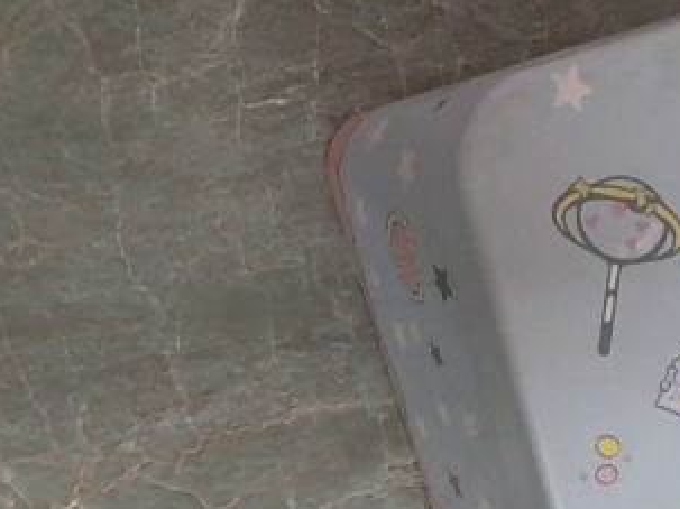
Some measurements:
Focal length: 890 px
Query: Of the spot at pixel x=50, y=99 and the spot at pixel x=660, y=182, which sits deeper in the scene?
Result: spot at pixel x=50, y=99
Query: is the camera less than 10 in away from the spot at pixel x=86, y=476
Result: Yes.
Query: If you measured straight from the spot at pixel x=660, y=182 to the spot at pixel x=629, y=54 with a ruler, what would you get (inches)?
Result: 0.8
Query: As seen in the photo, which lies farther from the camera: the spot at pixel x=629, y=54 or the spot at pixel x=79, y=238?
Result: spot at pixel x=79, y=238
Query: Depth reading at the spot at pixel x=443, y=16 (inches)?
Result: 7.6
